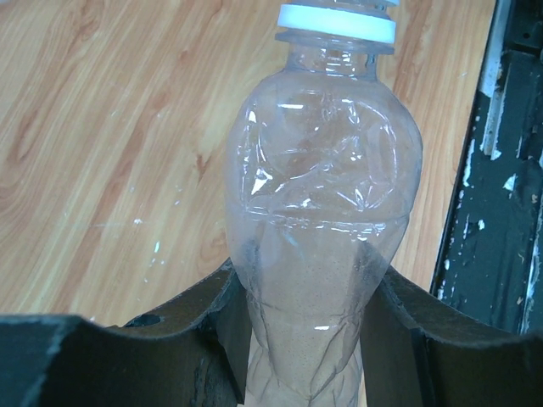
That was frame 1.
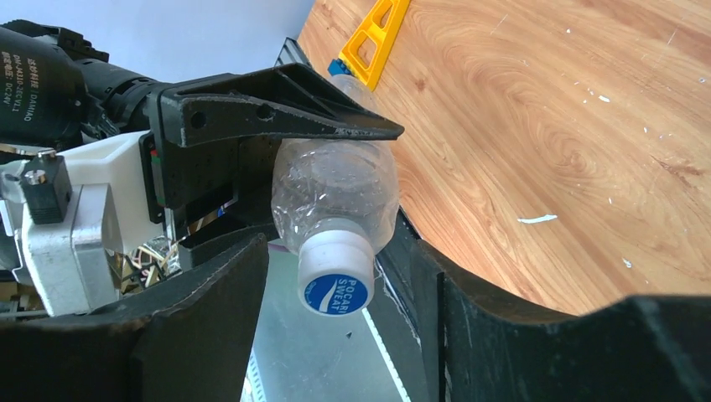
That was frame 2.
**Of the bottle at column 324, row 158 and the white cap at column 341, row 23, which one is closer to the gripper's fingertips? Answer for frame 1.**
The bottle.

